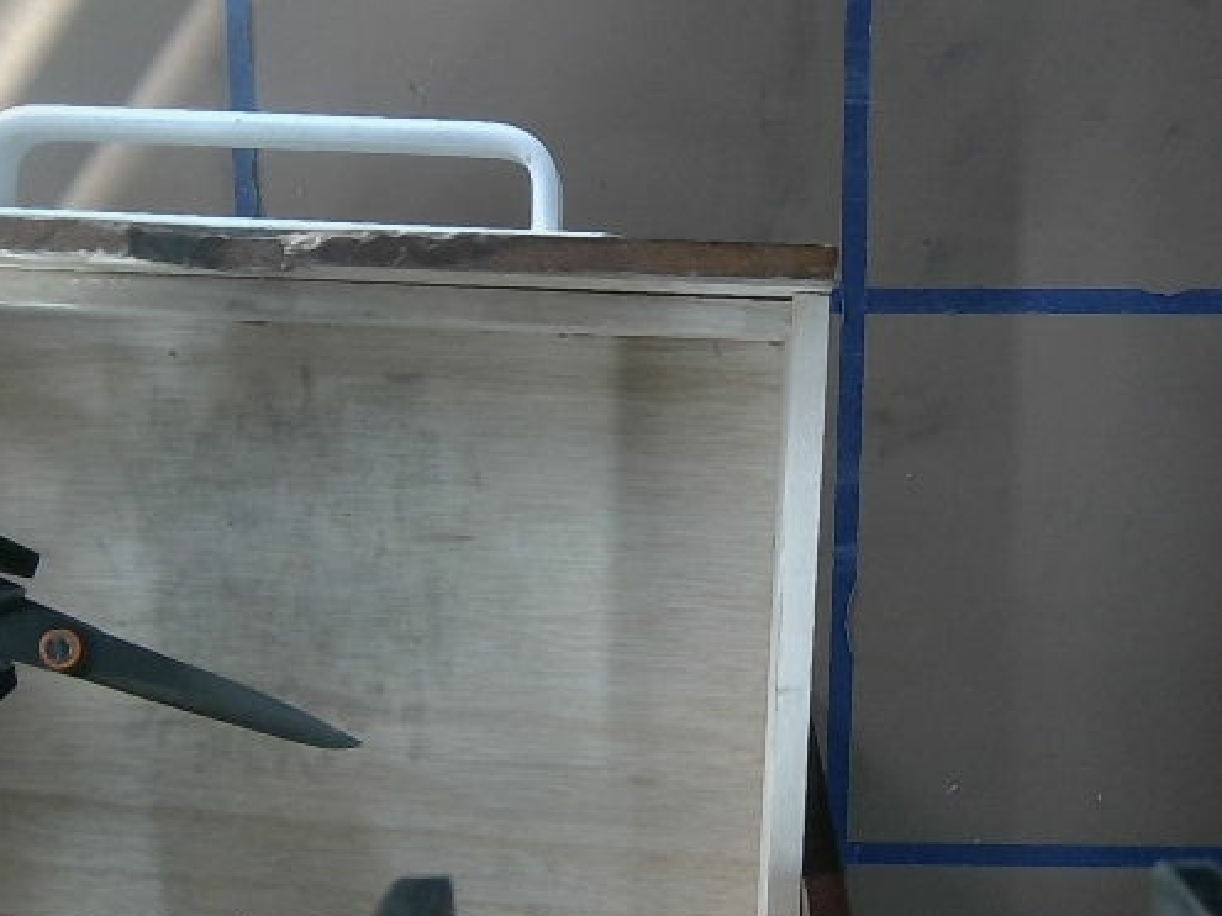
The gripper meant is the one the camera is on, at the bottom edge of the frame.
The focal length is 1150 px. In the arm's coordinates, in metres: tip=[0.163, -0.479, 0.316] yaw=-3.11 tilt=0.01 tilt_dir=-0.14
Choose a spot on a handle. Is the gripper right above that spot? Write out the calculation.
Handle: pixel (28, 127)
Where the gripper would land: (767, 623)
Offset right in the picture: about -0.202 m
Offset up in the picture: about 0.143 m
Picture right, in the arm's axes = (cos(yaw), sin(yaw)) = (cos(-3.11), sin(-3.11)) = (-1.000, -0.032)
Picture up, in the arm's axes = (-sin(yaw), cos(yaw)) = (0.032, -1.000)
Move = offset right * picture right + offset up * picture up = -0.202 * (-1.000, -0.032) + 0.143 * (0.032, -1.000) = (0.207, -0.137) m
Goal = tip + move = (0.163, -0.479) + (0.207, -0.137) = (0.370, -0.616) m
Distance to move = sqrt(0.207^2 + (-0.137)^2) = 0.248 m
Lined up (within 0.02 m)? 0.248 >= 0.02, so no
